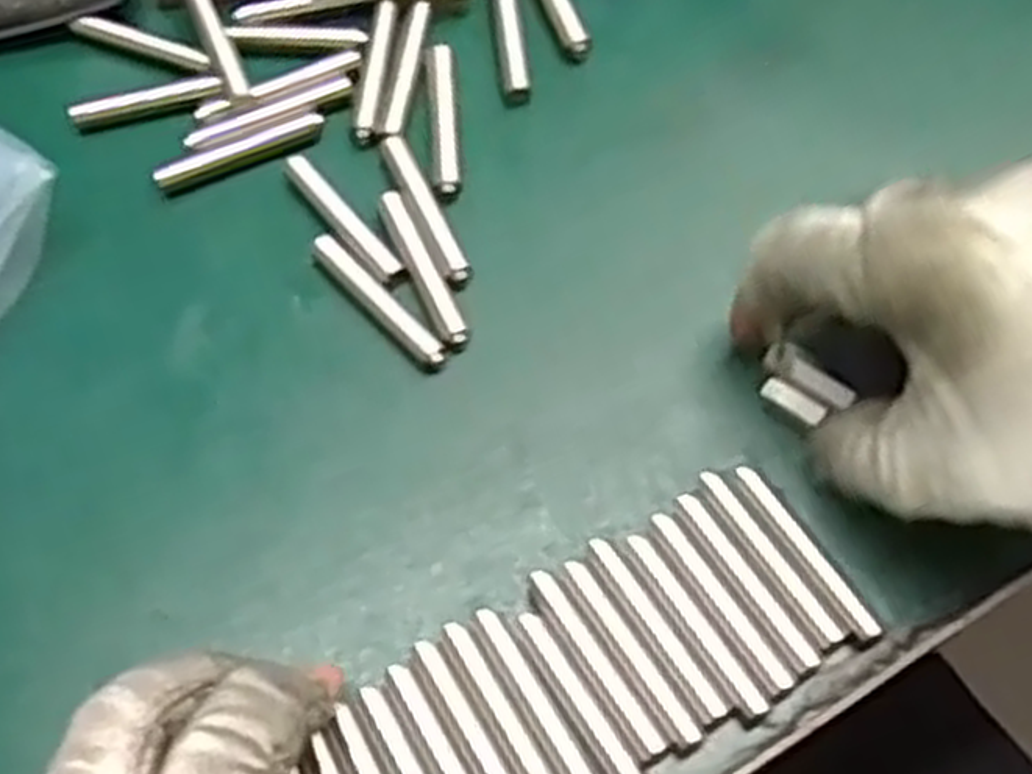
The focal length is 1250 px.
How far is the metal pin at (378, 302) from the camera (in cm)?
32.5
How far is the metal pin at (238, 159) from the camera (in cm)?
34.6
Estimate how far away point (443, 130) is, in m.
0.34
